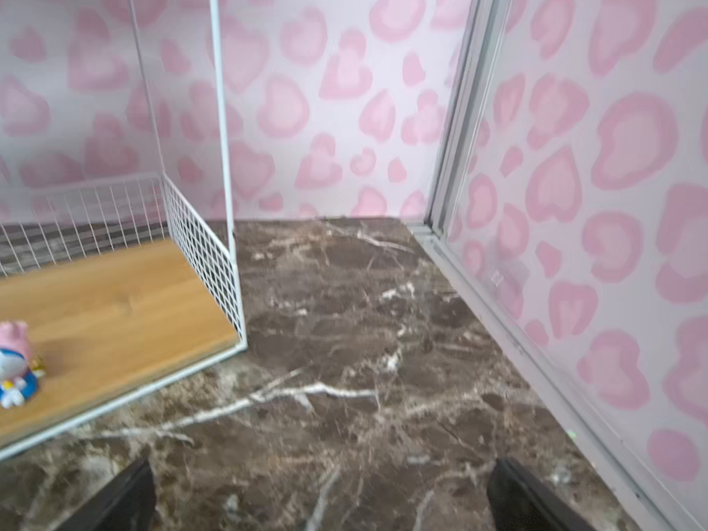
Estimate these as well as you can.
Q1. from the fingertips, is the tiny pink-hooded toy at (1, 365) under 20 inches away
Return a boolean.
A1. true

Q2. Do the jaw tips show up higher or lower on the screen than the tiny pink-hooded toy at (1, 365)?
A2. lower

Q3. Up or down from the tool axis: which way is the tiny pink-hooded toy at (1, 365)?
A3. down

